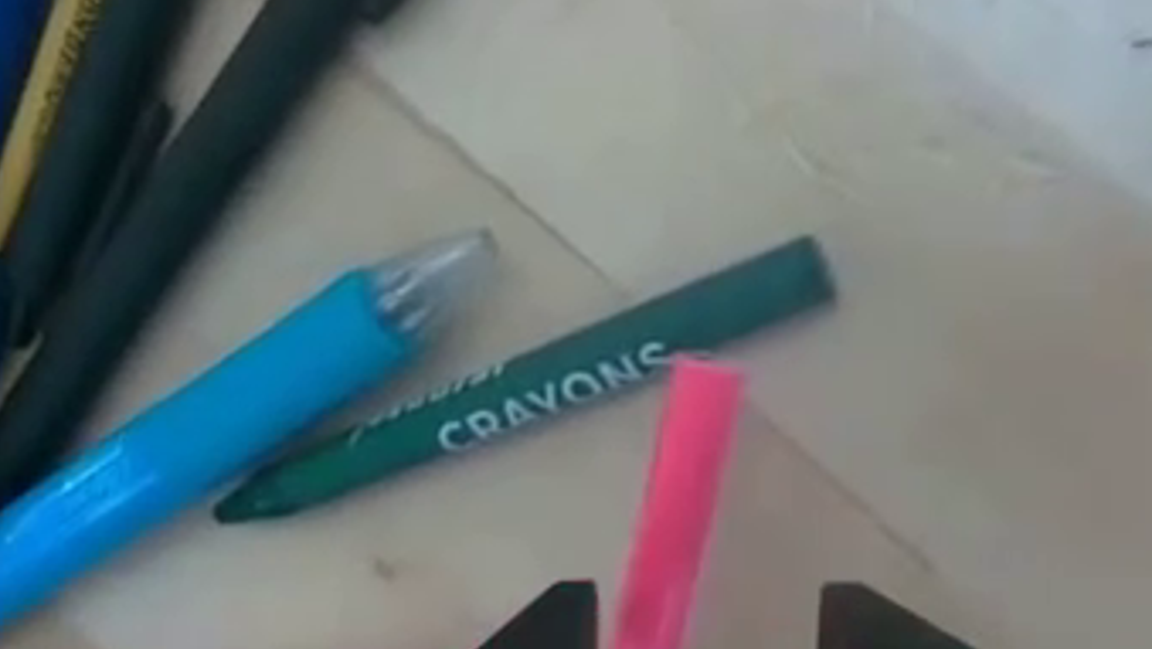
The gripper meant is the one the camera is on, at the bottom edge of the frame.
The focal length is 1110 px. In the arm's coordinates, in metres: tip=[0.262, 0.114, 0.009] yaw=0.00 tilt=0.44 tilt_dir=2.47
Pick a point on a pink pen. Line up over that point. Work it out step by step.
Pink pen: at (664, 565)
Where the gripper would land: (759, 577)
Gap right in the image ~ -0.008 m
Gap up in the image ~ 0.003 m
Image right, in the arm's axes = (cos(yaw), sin(yaw)) = (cos(0.00), sin(0.00)) = (1.000, 0.000)
Image up, in the arm's axes = (-sin(yaw), cos(yaw)) = (0.000, 1.000)
Move = gap right * image right + gap up * image up = -0.008 * (1.000, 0.000) + 0.003 * (0.000, 1.000) = (-0.008, 0.003) m
Goal = tip + move = (0.262, 0.114) + (-0.008, 0.003) = (0.254, 0.117) m
Distance to move = sqrt((-0.008)**2 + 0.003**2) = 0.009 m
Lined up before the move (within 0.02 m)? 0.009 < 0.02, so yes
